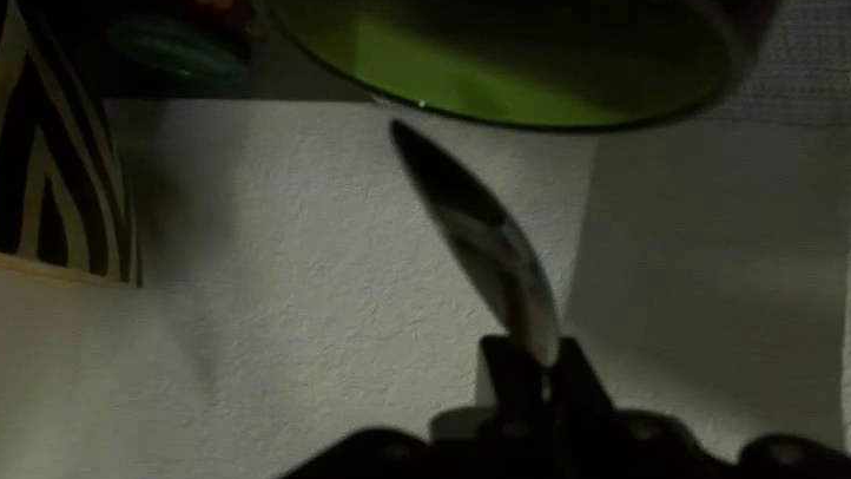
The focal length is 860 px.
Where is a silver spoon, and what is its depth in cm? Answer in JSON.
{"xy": [476, 224], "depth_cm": 16.4}
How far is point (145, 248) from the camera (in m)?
0.685
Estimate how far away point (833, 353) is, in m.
0.427
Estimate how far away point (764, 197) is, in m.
0.456
